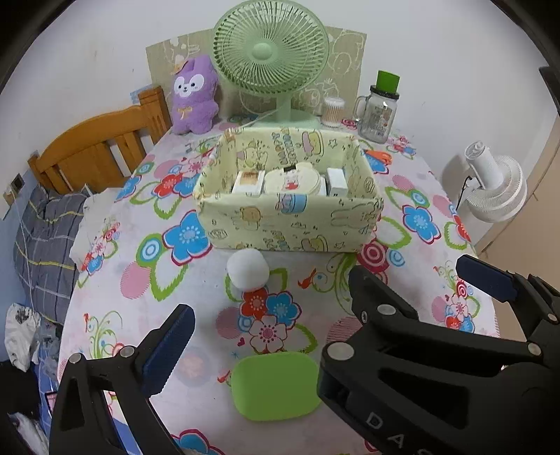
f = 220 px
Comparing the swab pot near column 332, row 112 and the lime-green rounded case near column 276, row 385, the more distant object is the swab pot.
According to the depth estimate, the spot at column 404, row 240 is 29.1 centimeters from the camera.
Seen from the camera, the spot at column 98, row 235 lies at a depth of 29.1 centimeters.
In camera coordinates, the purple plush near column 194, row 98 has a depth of 40.4 centimeters.
